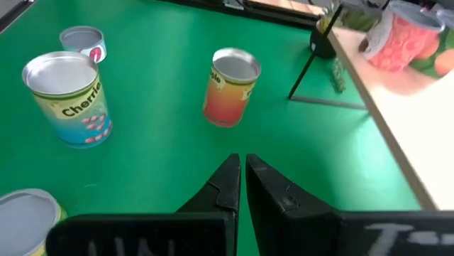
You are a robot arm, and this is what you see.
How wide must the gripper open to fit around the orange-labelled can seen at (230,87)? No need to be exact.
I'd put it at 6 centimetres.
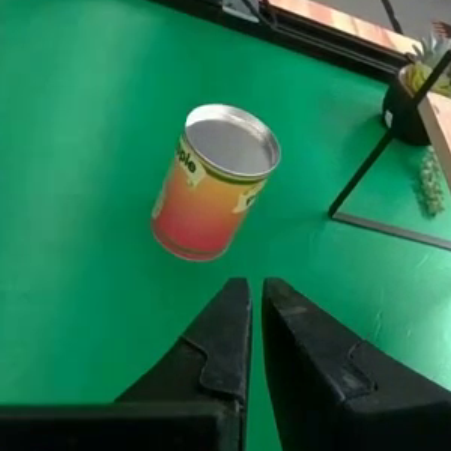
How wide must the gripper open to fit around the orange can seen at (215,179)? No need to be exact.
I'd put it at 6 centimetres.
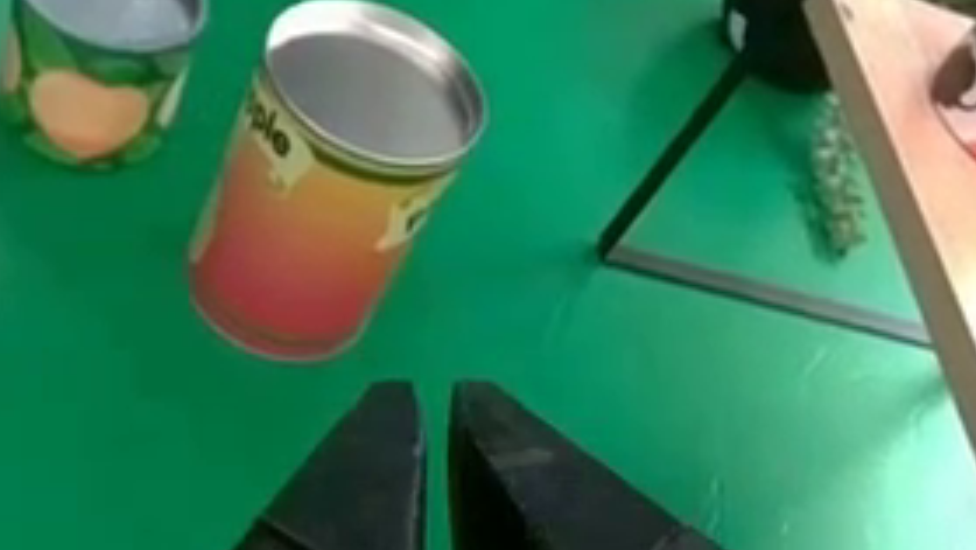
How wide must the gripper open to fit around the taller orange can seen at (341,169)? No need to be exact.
I'd put it at 6 centimetres.
